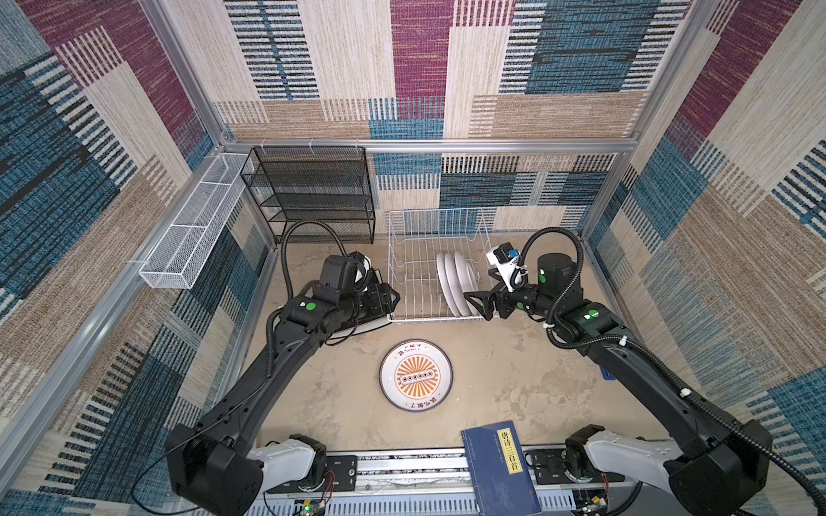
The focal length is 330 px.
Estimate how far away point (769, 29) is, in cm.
60.0
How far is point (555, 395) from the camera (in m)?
0.862
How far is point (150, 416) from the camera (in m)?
0.693
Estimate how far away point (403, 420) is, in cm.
82.0
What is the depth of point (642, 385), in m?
0.470
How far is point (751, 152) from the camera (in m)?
0.635
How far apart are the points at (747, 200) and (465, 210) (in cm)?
71.1
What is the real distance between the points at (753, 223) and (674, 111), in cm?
36.8
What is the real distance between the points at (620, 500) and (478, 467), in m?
0.313
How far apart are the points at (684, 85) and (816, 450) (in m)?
0.792
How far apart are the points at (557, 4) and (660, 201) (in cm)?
55.3
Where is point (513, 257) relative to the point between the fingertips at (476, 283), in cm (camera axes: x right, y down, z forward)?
5.0, -5.5, -11.5
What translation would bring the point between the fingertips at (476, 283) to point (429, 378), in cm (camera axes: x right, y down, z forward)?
-10.2, 26.3, 13.5
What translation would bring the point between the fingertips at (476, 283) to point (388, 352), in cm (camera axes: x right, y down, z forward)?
-21.8, 20.5, 17.5
